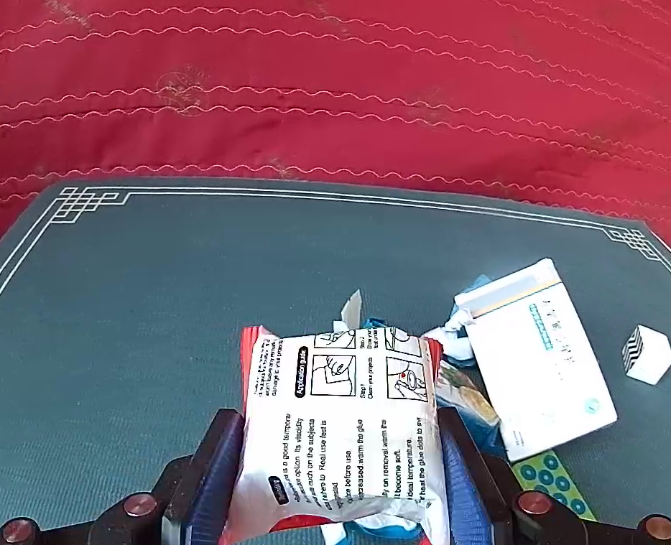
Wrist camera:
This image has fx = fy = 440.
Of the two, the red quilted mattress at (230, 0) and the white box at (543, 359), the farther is the red quilted mattress.
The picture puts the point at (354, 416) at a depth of 102 millimeters.
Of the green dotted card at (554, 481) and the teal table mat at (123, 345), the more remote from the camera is the teal table mat.
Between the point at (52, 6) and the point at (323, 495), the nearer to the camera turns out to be the point at (323, 495).
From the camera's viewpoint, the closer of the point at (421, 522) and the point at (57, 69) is the point at (421, 522).
